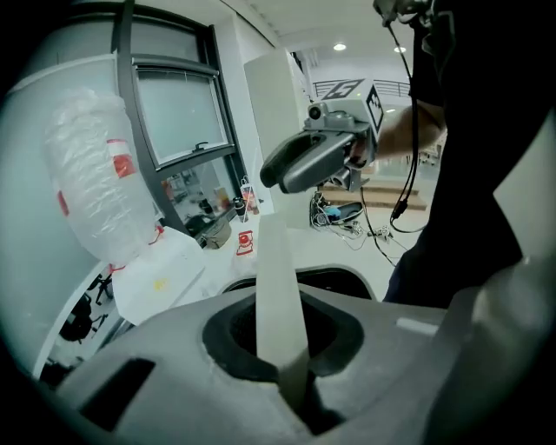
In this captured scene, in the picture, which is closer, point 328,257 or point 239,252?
point 239,252

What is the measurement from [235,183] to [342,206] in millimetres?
1435

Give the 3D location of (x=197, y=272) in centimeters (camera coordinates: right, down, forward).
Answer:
(-25.3, 16.4, 35.8)

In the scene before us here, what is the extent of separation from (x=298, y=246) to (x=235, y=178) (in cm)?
107.9

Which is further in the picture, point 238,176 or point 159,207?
point 238,176

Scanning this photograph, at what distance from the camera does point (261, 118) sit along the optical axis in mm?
1033

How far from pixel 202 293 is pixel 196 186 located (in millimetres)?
1120

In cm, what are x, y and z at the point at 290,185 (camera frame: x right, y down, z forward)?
(1.1, -3.3, 11.8)

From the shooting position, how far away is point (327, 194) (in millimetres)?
2016

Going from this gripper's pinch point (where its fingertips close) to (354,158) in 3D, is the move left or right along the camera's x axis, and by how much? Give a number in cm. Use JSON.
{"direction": "right", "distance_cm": 9.8}

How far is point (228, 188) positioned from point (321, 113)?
159.7cm

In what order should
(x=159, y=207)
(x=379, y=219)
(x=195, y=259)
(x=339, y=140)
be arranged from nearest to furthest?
(x=339, y=140), (x=195, y=259), (x=159, y=207), (x=379, y=219)

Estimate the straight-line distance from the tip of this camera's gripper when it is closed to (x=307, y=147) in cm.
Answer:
17.6

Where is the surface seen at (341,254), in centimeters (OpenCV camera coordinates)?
(62.4, 33.0, 118.8)

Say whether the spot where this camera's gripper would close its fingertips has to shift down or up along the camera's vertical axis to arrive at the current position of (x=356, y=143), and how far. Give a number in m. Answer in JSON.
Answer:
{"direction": "up", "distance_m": 0.152}

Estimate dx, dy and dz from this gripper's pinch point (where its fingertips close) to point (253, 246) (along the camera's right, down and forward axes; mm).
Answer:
(-177, 121, 756)

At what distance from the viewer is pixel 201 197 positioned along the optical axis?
1.237 meters

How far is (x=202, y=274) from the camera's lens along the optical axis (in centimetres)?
38.4

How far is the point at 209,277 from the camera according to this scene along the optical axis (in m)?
0.412

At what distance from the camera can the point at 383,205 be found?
64.18 inches

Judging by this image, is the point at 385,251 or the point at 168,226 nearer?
the point at 168,226

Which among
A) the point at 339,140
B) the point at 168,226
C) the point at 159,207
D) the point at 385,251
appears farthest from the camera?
the point at 385,251

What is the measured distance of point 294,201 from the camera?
4.687 feet

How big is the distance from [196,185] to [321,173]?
1.370 m

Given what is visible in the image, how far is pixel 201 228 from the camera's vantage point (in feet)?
3.954

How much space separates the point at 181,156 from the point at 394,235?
218.3 cm

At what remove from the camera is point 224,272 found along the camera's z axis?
849 mm
